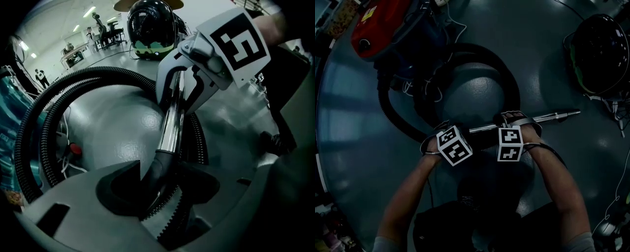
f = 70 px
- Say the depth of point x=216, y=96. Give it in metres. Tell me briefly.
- The camera sees point x=216, y=96 at a depth of 0.265 m.
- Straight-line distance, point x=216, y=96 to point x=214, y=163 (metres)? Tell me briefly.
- In the real scene, point x=216, y=96 and point x=214, y=163 are separated by 0.279 m, point to point.
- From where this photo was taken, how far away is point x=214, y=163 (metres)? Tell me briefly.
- The distance from the camera to point x=214, y=163 is 0.144 m.
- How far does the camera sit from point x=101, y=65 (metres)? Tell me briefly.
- Relative to the camera, point x=101, y=65 sits at a depth of 0.487 m.
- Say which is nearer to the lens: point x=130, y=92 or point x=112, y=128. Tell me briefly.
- Comparing point x=130, y=92 with point x=112, y=128, the nearer to the camera is point x=112, y=128.
